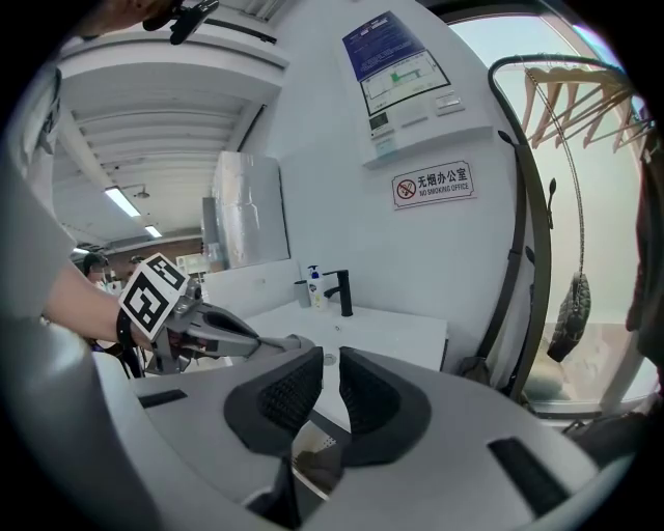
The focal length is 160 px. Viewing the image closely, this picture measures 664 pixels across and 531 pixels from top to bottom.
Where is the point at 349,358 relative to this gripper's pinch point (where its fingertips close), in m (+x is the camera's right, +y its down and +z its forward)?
(0.018, 0.004, -0.015)

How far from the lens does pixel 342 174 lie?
61.0 centimetres

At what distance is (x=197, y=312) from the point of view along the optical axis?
178 mm

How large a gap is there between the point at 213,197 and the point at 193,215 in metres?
3.601

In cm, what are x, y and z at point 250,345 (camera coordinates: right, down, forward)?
(-11.5, 10.8, 19.2)

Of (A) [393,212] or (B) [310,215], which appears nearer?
(A) [393,212]

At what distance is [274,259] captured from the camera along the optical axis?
0.902m

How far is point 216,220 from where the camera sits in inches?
35.38

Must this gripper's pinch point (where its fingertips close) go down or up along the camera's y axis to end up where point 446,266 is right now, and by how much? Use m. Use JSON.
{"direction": "up", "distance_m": 0.062}

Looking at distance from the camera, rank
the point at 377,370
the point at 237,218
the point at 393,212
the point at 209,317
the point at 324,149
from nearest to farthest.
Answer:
the point at 377,370
the point at 209,317
the point at 393,212
the point at 324,149
the point at 237,218

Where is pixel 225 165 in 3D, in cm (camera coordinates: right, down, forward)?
(-59.1, -57.3, 66.9)

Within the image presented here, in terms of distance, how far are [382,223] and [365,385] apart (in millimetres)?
542

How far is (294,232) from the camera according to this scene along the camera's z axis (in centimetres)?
90.9

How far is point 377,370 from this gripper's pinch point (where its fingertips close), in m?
0.045

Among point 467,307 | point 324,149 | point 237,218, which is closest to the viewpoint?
point 467,307

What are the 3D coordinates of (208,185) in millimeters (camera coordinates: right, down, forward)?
(-2334, -1573, 2254)

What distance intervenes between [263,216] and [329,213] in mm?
423

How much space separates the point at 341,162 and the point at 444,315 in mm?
714

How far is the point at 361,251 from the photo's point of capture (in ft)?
2.029

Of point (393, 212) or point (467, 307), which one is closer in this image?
point (467, 307)

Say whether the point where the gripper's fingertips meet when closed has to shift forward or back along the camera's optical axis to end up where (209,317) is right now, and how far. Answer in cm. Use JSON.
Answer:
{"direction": "forward", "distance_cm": 8.4}

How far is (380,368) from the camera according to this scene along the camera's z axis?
0.245 ft

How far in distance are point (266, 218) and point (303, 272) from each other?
0.393m

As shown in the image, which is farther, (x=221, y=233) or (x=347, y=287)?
(x=221, y=233)

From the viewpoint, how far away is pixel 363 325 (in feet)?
1.682

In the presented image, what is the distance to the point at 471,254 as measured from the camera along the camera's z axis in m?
0.357

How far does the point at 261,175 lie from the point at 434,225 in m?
0.952
